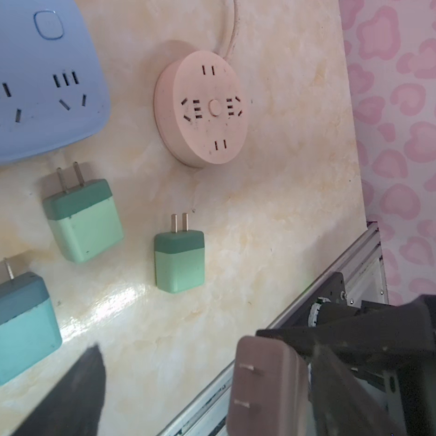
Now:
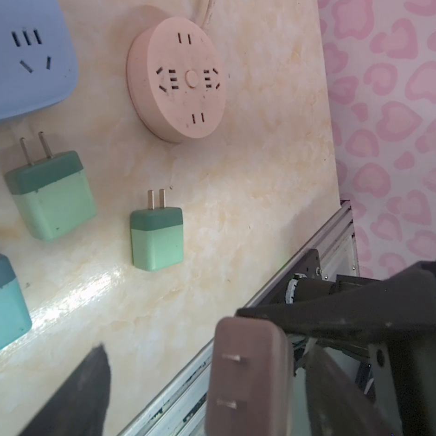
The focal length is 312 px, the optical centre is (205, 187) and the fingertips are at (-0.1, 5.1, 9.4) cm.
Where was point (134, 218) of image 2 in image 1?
[158, 241]
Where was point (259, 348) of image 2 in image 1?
[273, 362]
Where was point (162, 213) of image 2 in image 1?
[185, 236]
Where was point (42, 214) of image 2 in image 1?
[74, 239]
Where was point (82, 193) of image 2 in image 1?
[111, 218]
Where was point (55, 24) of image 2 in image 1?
[91, 64]
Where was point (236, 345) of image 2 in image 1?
[253, 359]
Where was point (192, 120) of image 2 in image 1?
[215, 147]
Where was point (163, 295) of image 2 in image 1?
[184, 316]
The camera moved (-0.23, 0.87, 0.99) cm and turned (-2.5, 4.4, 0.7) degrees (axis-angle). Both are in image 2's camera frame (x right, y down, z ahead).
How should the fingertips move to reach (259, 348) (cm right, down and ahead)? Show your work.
Same point in image 1: (273, 362)
Lens distortion: small, but non-square pixels can throw off triangulation
Depth ≈ 11.7 cm
Right of the camera ≈ 2.1 cm
Down from the camera ≈ 5.7 cm
From the fingertips = (right, down, depth) - fingertips = (2.1, 5.7, 11.7) - (-0.1, 5.1, 9.4) = (2.2, 0.6, 2.3) cm
Between the fingers? no
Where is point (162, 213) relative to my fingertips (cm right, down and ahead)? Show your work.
Same point in image 1: (185, 236)
Lens distortion: small, but non-square pixels can throw off triangulation
Depth ≈ 25.9 cm
Right of the camera ≈ -3.5 cm
Down from the camera ≈ 2.0 cm
From the fingertips = (right, down, depth) - fingertips = (-3.5, 2.0, 25.9) - (-0.1, 5.1, 9.4) = (-3.4, -3.1, 16.5) cm
Between the fingers? no
